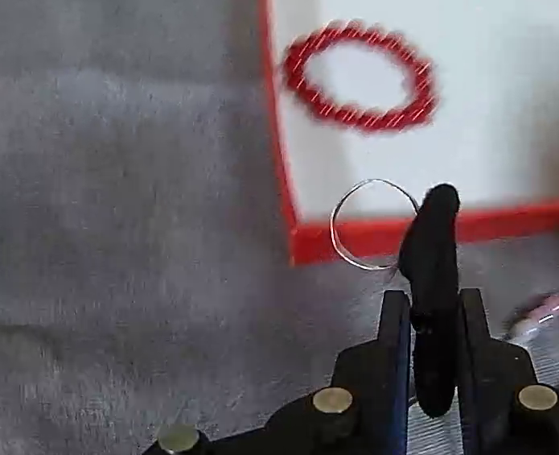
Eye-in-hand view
Checking the spot at pixel (x=24, y=357) against the spot at pixel (x=35, y=129), the farther from the camera turns out to be the spot at pixel (x=35, y=129).
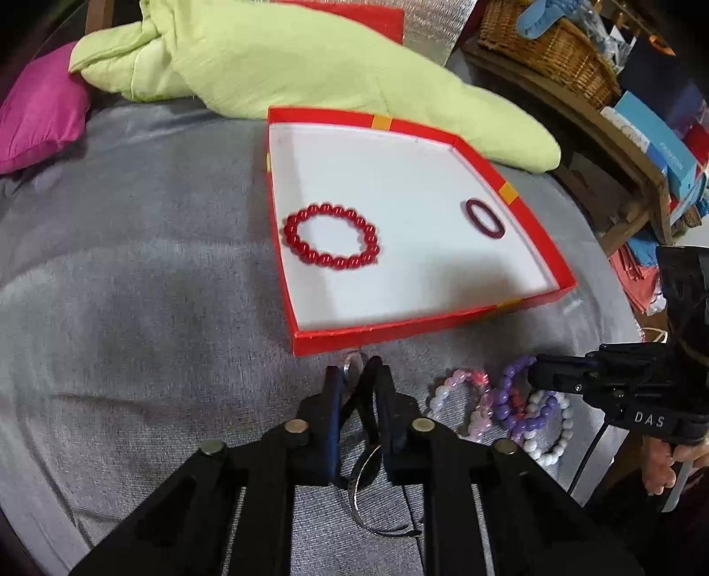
Checking the spot at pixel (x=424, y=246) against the spot at pixel (x=475, y=163), the farther from the camera turns out to be the spot at pixel (x=475, y=163).
